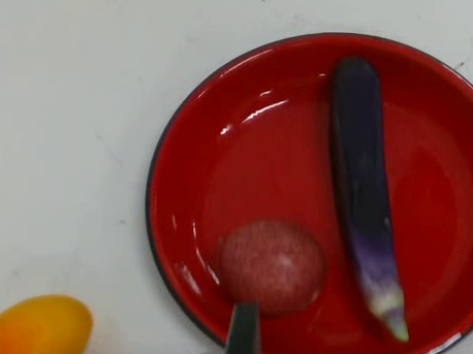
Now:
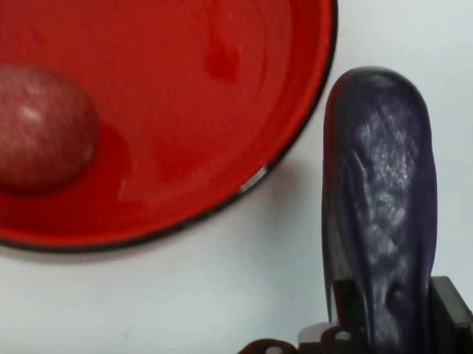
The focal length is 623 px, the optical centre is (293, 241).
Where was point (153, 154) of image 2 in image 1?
[357, 298]
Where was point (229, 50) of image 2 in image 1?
[427, 223]
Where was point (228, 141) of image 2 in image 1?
[420, 299]
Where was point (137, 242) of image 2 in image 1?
out of view
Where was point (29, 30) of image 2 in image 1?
[270, 181]
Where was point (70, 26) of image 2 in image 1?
[302, 182]
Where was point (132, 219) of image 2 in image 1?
[337, 349]
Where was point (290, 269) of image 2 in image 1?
out of view
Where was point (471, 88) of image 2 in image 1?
out of view
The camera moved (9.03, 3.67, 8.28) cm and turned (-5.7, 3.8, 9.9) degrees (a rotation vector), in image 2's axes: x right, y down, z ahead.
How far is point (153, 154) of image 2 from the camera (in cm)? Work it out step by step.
Match in image 1: (357, 298)
Lens distortion: small
Without the rotation = (357, 298) rotated by (5.7, -3.8, -9.9) degrees = (319, 228)
Disparity in x = 319 - 153 = 166 px
Pixels from centre = 319 - 293 = 26 px
Depth = (focal length × move right - pixels from centre × move ahead) / disparity = (623 × 9.03 - 26 × 8.28) / 166 = (5625.69 - 215.28) / 166 = 5410.41 / 166 = 32.6 cm
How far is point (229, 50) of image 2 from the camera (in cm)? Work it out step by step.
Match in image 1: (427, 223)
Lens distortion: small
Without the rotation = (427, 223) rotated by (5.7, -3.8, -9.9) degrees = (375, 142)
Disparity in x = 375 - 229 = 146 px
Pixels from centre = 375 - 293 = 82 px
Depth = (focal length × move right - pixels from centre × move ahead) / disparity = (623 × 9.03 - 82 × 8.28) / 146 = (5625.69 - 678.96) / 146 = 4946.73 / 146 = 33.9 cm
